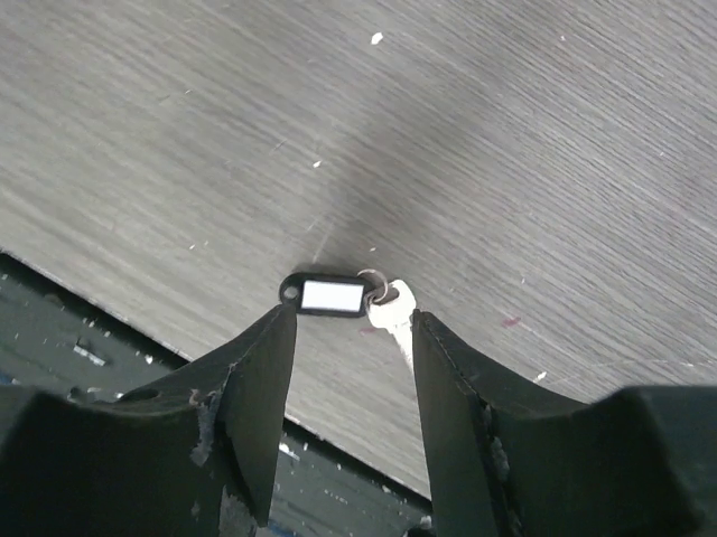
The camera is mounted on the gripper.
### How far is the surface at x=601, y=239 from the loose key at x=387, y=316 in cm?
11.1 centimetres

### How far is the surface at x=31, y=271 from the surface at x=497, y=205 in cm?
24.7 centimetres

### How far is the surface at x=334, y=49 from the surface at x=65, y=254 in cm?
17.4 centimetres

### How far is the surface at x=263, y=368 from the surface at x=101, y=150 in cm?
17.5 centimetres

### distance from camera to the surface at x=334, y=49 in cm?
19.9 centimetres

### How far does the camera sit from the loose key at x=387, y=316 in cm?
22.4 centimetres

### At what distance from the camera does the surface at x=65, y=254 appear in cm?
23.0 centimetres

